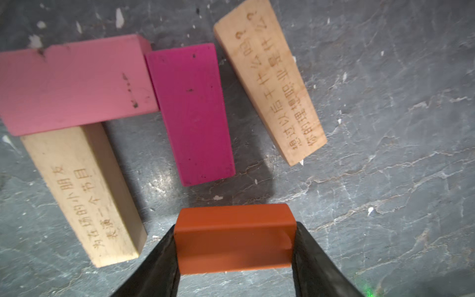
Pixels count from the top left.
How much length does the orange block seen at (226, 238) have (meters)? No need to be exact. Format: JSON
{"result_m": 0.06}
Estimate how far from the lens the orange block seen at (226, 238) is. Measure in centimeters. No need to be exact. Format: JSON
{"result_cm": 8}
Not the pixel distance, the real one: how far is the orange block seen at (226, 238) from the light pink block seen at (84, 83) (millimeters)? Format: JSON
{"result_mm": 88}
